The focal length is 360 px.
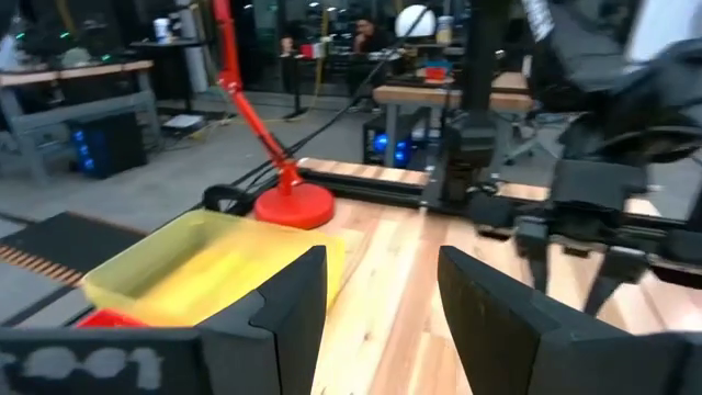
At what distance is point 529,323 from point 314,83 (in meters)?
4.802

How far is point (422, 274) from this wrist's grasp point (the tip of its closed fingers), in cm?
41.4

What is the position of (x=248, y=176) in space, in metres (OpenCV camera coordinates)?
(-0.877, -0.209, 2.972)

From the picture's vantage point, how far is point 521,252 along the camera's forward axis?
32.3cm

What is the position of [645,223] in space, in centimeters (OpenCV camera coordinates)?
(49.2, 3.7, 59.1)

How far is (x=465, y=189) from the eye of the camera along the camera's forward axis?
63.0 cm

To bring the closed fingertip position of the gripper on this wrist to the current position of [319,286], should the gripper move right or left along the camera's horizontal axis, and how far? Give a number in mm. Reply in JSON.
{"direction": "left", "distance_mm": 18}

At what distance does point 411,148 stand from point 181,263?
7.704ft

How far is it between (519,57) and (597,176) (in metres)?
2.110

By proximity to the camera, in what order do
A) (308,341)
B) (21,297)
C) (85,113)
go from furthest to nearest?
(85,113) > (21,297) > (308,341)

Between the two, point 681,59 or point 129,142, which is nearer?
point 681,59

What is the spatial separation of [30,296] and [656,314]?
2249 millimetres

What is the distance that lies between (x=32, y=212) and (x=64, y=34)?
1.510m

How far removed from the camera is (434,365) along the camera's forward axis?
369 mm

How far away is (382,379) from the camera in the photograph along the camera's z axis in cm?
35.4

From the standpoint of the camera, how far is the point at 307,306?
76 millimetres

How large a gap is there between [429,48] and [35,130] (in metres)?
2.917

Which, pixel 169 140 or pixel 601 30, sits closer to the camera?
pixel 601 30

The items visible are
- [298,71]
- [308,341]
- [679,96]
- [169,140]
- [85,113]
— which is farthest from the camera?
[298,71]

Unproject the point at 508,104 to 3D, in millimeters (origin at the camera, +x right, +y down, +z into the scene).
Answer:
(757, -470, 1726)

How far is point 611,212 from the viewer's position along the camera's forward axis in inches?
10.70

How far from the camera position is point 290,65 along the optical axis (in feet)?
13.520

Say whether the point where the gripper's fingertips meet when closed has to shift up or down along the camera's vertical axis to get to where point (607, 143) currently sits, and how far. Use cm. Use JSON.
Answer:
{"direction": "up", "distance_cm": 6.8}

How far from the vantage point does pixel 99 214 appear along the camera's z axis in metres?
2.356

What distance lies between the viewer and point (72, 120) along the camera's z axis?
2.754 meters

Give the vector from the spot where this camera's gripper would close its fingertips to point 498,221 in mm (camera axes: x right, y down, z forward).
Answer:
(127, 0, 225)

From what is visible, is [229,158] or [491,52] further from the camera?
[229,158]
